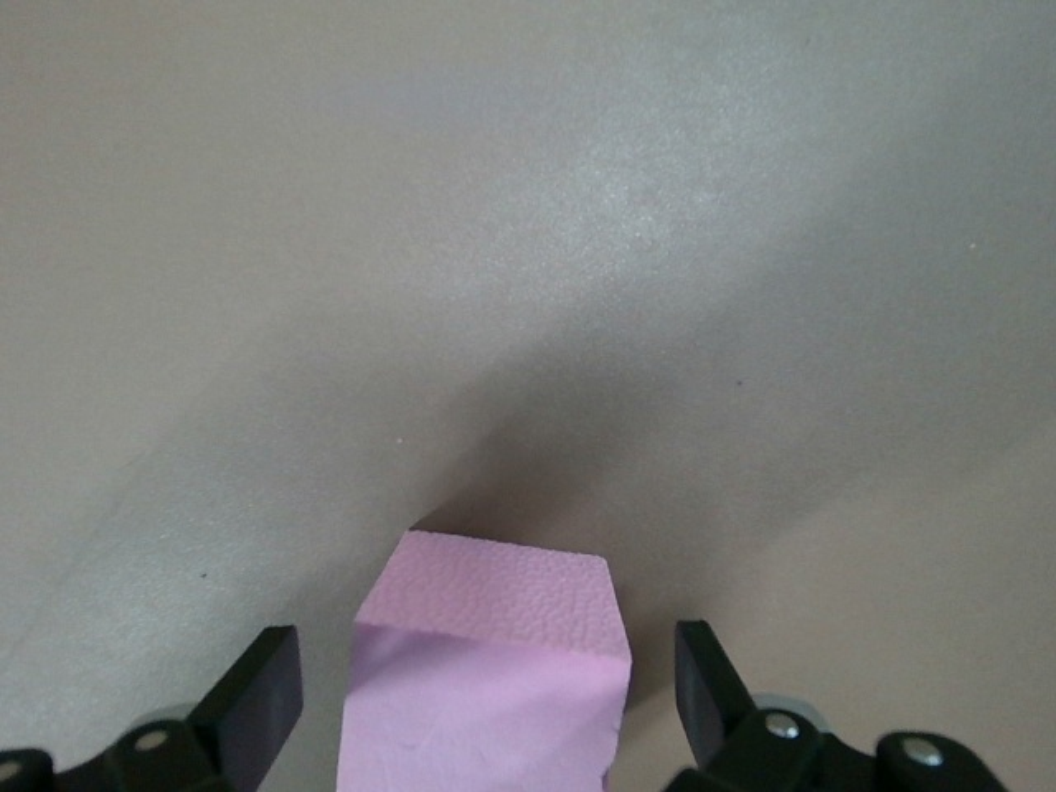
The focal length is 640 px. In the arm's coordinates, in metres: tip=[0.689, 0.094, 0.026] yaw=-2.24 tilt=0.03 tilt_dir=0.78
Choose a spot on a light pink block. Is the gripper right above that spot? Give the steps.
Light pink block: at (492, 655)
Where the gripper would land: (490, 631)
Error right in the image ≈ 0.003 m
Error up in the image ≈ 0.007 m, ignoring height (the point only appears below the landing spot because of the viewpoint)
Image right, in the arm's axes = (cos(yaw), sin(yaw)) = (cos(-2.24), sin(-2.24)) = (-0.620, -0.784)
Image up, in the arm's axes = (-sin(yaw), cos(yaw)) = (0.784, -0.620)
Move = error right * image right + error up * image up = 0.003 * (-0.620, -0.784) + 0.007 * (0.784, -0.620) = (0.004, -0.007) m
Target = tip + move = (0.689, 0.094) + (0.004, -0.007) = (0.693, 0.087) m
Distance to move = sqrt(0.004^2 + (-0.007)^2) = 0.008 m
Lined up (within 0.02 m)? 0.008 < 0.02, so yes
